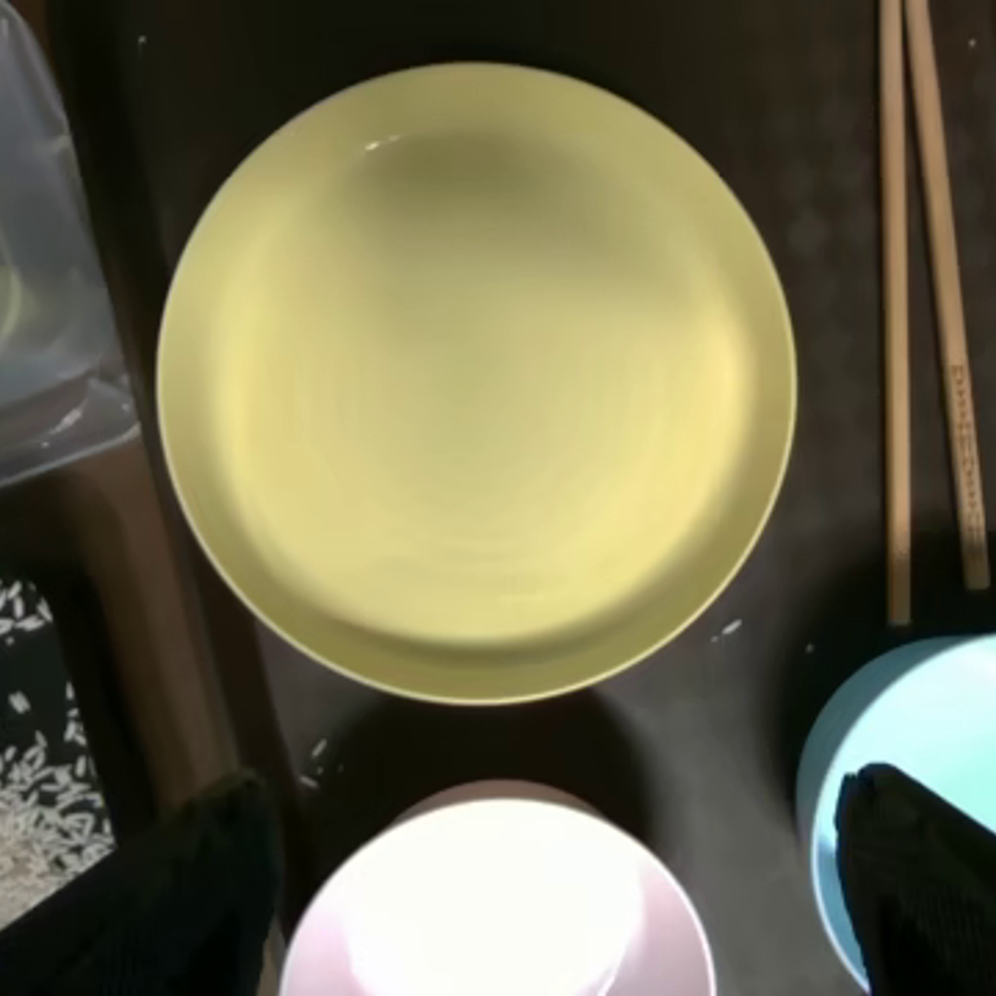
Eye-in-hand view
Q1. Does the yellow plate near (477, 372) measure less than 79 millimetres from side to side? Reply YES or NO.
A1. NO

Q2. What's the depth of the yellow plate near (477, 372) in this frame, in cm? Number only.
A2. 27.6

